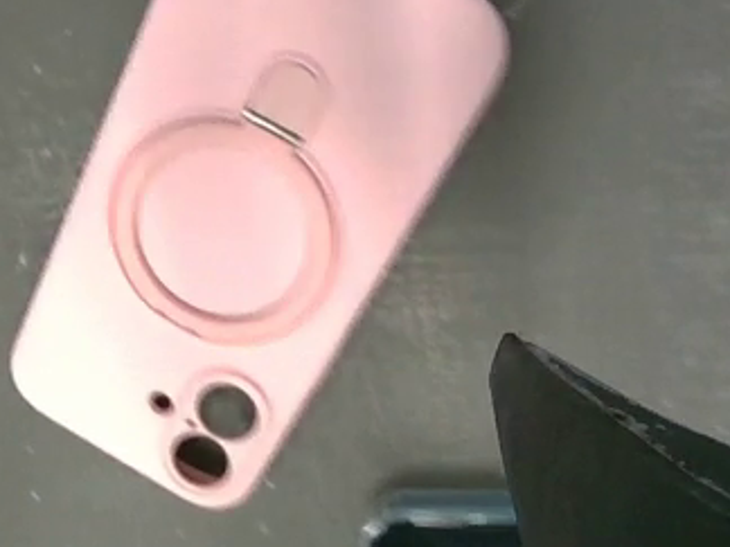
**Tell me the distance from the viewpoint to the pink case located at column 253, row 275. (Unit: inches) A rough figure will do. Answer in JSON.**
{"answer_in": 8}

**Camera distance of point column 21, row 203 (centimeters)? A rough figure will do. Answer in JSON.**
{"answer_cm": 23}

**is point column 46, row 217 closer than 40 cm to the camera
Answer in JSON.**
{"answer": true}

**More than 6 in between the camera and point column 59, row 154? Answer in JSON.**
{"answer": true}

